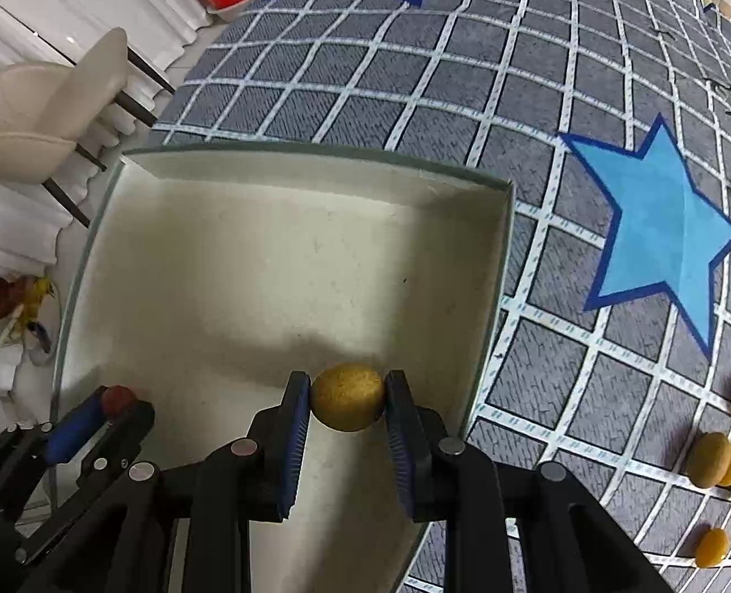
Hey, which is nearer the camera, the tan round fruit at column 348, row 398 or the red tomato at column 117, row 398? -> The tan round fruit.
How much extra distance from the camera does the grey checked tablecloth at column 465, row 55 have compared with pixel column 604, row 138, in millimetres? -> ~26 mm.
Tell me: pixel column 443, row 338 or pixel column 184, row 338, which is nearer the camera? -> Pixel column 443, row 338.
At what distance from the camera does pixel column 611, row 253 appear, in millimetres? -> ~124 mm.
distance from camera to pixel column 145, row 361, in millimetres? -> ~160 mm.
Report the depth value at pixel column 276, row 21. (Unit: millimetres) -> ~201 mm.
distance the grey checked tablecloth at column 465, row 55 and the tan round fruit at column 348, row 398
(Unit: millimetres) -> ~191 mm.
Say the depth of pixel column 461, row 465. (Unit: millimetres) -> ~70 mm.
